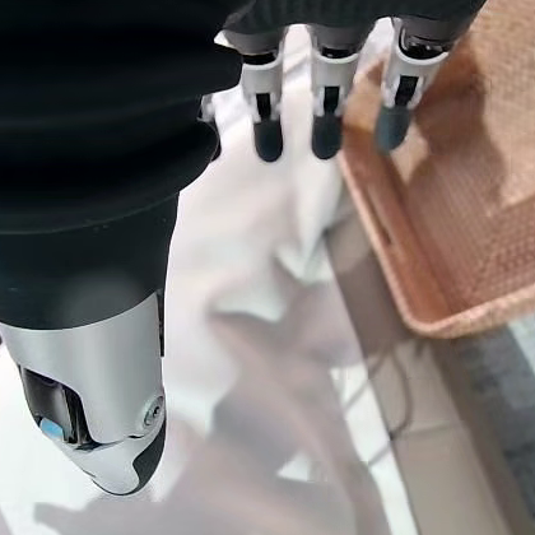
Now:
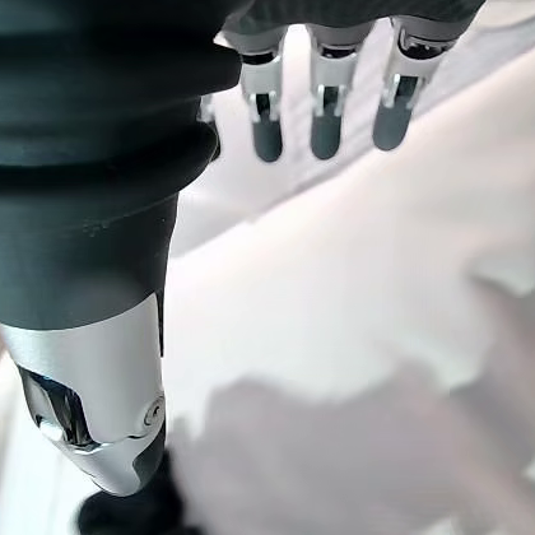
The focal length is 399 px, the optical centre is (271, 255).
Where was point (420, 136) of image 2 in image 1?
hidden
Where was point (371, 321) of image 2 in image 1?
hidden
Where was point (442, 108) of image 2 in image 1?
hidden
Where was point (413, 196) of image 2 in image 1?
hidden
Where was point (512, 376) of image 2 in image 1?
[268, 388]
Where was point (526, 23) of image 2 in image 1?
hidden
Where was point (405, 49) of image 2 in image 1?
on the gripper
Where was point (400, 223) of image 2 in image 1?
hidden
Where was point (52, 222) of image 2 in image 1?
on the gripper
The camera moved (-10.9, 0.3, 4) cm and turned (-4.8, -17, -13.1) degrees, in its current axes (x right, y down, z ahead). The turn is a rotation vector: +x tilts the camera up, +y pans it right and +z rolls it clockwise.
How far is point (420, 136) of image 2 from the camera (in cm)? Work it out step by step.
In image 1: hidden, so can't triangulate
Depth ≈ 39.9 cm
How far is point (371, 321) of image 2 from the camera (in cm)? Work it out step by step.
In image 1: hidden, so can't triangulate
Depth ≈ 33.4 cm
